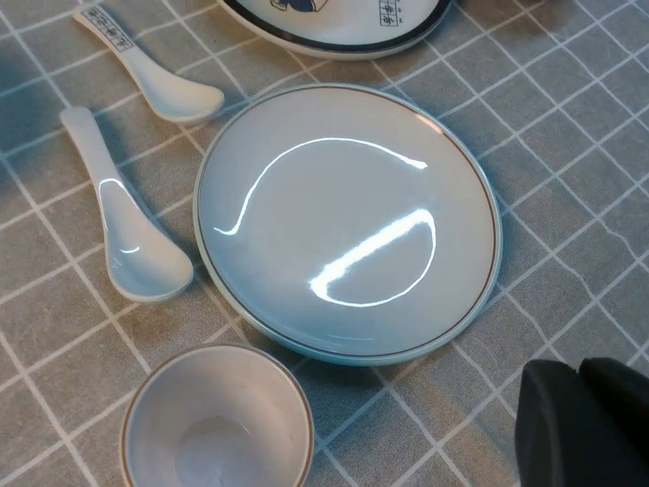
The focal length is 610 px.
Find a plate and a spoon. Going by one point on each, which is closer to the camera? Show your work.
Plate: pixel (348, 232), depth ≈ 36.4 cm
Spoon: pixel (150, 268), depth ≈ 33.0 cm
Depths: 33.0 < 36.4
Closer to the camera: spoon
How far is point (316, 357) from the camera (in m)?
0.32
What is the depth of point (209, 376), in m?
0.26
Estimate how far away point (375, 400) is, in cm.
33.0
